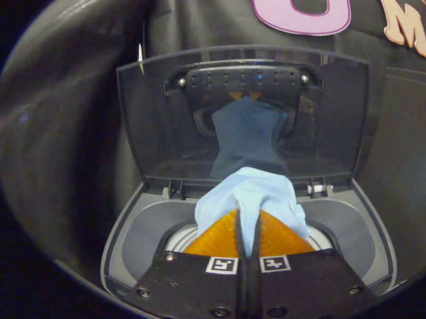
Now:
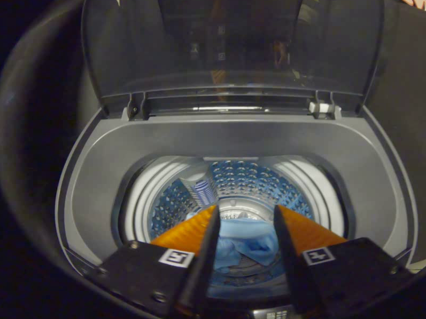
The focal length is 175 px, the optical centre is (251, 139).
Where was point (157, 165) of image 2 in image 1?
[188, 229]
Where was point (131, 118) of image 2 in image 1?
[171, 196]
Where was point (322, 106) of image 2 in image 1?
[316, 187]
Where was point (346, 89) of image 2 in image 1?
[336, 170]
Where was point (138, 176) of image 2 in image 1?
[173, 235]
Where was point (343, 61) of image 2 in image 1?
[334, 146]
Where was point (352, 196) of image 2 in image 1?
[345, 249]
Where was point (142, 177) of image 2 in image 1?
[176, 236]
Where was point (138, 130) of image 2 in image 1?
[176, 204]
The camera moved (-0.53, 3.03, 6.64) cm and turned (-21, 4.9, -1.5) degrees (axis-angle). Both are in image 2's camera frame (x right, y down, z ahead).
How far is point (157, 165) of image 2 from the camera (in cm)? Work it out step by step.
Match in image 1: (188, 229)
Lens distortion: too large to triangulate
Estimated depth ~ 20.1 cm
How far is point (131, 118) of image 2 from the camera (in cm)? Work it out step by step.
Match in image 1: (171, 196)
Lens distortion: too large to triangulate
Estimated depth ~ 15.3 cm
